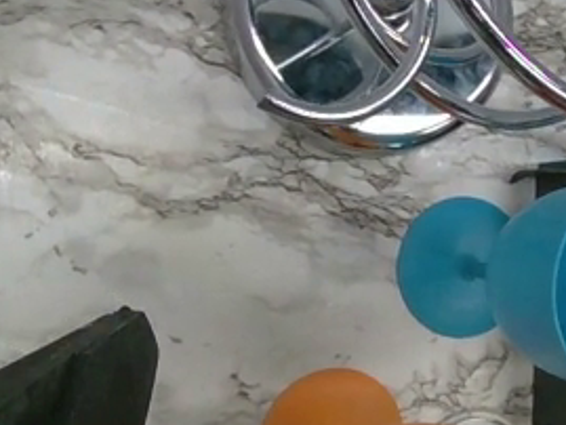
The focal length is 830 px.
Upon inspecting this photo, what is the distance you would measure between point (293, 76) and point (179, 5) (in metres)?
0.063

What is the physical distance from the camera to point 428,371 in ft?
1.405

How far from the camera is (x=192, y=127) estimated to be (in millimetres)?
403

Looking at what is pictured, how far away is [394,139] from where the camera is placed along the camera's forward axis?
1.330 feet

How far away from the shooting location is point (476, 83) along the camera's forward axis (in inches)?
16.90

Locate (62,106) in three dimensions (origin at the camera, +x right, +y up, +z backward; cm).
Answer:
(-9.7, 4.8, -39.1)

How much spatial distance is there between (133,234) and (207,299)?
0.150 ft

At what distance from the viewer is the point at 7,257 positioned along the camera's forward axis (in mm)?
387

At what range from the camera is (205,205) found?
0.404m

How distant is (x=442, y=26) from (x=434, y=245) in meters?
0.115

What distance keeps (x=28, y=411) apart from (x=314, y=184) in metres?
0.315

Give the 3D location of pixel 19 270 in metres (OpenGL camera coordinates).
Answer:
(-0.115, -0.026, -0.388)

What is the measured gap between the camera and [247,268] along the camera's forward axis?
409 millimetres

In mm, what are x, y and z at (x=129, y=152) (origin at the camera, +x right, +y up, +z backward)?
(-69, 27, -397)

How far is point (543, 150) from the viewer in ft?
1.449

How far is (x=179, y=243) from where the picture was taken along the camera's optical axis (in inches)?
15.84

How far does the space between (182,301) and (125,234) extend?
0.134ft
